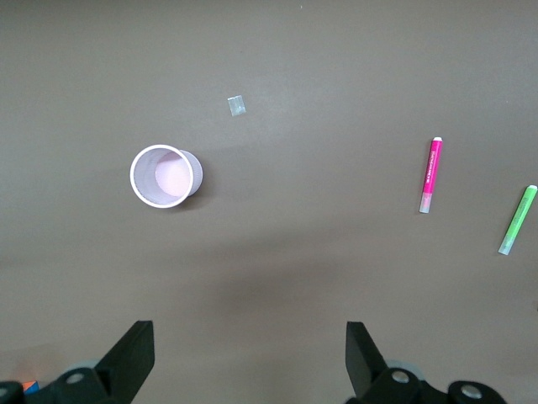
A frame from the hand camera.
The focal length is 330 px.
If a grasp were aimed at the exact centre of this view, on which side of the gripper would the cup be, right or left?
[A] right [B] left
B
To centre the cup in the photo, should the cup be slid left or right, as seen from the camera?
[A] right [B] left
A
